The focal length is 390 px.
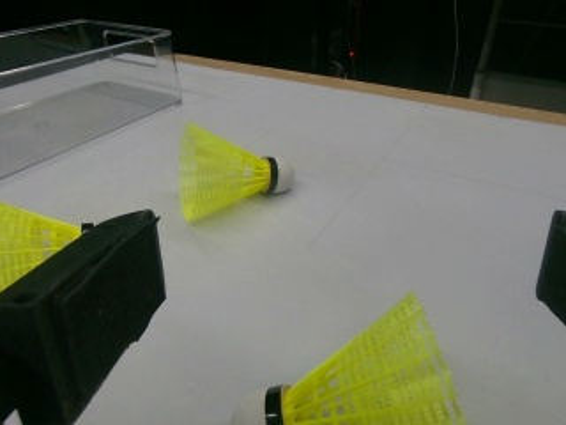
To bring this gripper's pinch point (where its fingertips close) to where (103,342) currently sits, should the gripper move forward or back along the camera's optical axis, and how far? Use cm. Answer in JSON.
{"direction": "back", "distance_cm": 4.5}

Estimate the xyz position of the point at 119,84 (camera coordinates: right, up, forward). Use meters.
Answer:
(-0.155, 0.123, 0.382)

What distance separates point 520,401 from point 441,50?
1.559 meters

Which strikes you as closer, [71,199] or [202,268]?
[202,268]

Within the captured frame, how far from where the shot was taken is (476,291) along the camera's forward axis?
0.660ft

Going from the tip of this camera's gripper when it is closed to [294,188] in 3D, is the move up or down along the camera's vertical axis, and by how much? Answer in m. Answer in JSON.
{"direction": "up", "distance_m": 0.025}

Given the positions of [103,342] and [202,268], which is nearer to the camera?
[103,342]

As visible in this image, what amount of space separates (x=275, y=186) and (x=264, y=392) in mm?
159

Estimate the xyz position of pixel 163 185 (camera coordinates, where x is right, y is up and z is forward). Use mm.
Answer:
(-92, 21, 308)

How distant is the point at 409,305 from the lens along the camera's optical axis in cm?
12.7

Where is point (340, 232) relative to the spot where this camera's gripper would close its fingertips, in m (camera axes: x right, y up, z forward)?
(0.019, -0.007, 0.136)

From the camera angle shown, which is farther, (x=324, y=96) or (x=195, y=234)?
(x=324, y=96)

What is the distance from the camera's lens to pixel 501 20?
128.2cm

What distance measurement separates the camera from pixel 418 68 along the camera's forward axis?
5.000 feet

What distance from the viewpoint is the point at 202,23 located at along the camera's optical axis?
146.0 centimetres

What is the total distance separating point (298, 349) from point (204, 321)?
0.165 ft

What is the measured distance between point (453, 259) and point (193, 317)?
15.1 centimetres

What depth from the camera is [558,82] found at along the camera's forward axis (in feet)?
4.207

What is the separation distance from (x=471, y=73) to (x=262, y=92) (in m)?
1.276

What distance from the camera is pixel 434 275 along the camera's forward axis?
21.3 centimetres

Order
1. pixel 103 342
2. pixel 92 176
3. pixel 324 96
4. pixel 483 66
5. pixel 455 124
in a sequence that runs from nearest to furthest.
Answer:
pixel 103 342 → pixel 92 176 → pixel 455 124 → pixel 324 96 → pixel 483 66

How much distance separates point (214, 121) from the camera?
406 millimetres

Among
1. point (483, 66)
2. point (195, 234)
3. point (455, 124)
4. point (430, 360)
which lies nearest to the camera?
point (430, 360)

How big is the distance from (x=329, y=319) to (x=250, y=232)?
0.085 metres

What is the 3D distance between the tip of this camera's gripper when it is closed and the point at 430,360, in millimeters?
43

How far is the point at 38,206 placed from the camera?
292 mm

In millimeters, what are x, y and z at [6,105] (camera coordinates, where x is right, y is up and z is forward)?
(-208, 81, 309)
